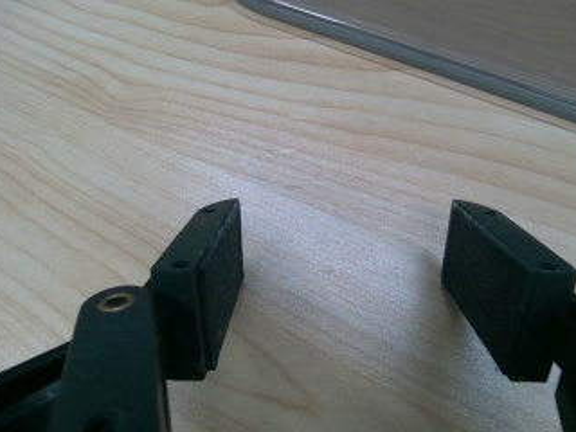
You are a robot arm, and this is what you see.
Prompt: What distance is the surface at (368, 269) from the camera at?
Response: That's 10.7 centimetres.

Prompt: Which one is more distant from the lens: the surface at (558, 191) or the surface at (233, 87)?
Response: The surface at (233, 87), by depth.

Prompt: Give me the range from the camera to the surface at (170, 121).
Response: Approximately 13.7 centimetres.

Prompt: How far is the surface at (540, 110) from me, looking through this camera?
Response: Estimated at 13.2 centimetres.

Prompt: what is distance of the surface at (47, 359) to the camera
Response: Estimated at 6.5 centimetres.

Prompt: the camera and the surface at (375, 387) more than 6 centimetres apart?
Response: Yep

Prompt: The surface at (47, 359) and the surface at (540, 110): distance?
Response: ~15.6 centimetres

